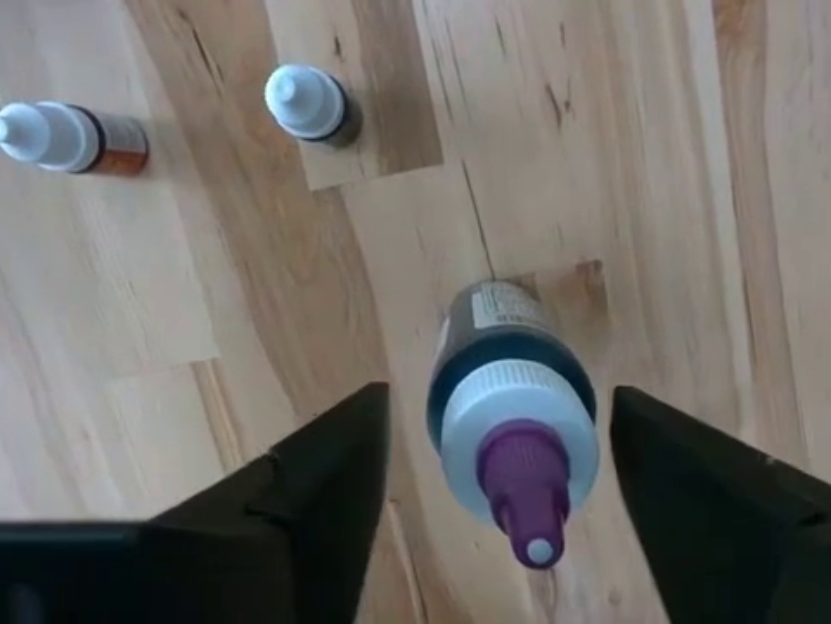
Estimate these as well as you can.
(1) From where this photo was taken, how far away is the small bottle at 64,137?
Solution: 0.145 m
(2) How much do I need to move up or down, in my own frame, to center the gripper on the small bottle at 64,137?
Solution: up: 0.050 m
(3) Would a move to the left bring the gripper in line with the small bottle at 64,137? (yes/no)
Solution: yes
